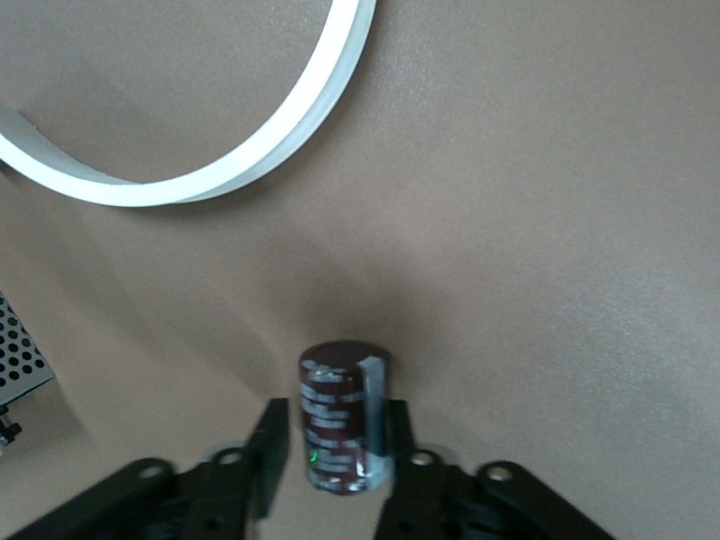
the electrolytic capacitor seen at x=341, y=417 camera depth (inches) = 5.7
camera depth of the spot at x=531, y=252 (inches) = 5.9
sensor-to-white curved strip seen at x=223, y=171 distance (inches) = 5.4
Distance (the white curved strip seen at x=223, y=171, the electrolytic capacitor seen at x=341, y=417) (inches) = 3.5
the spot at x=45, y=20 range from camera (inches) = 6.2
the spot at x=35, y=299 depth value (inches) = 7.3
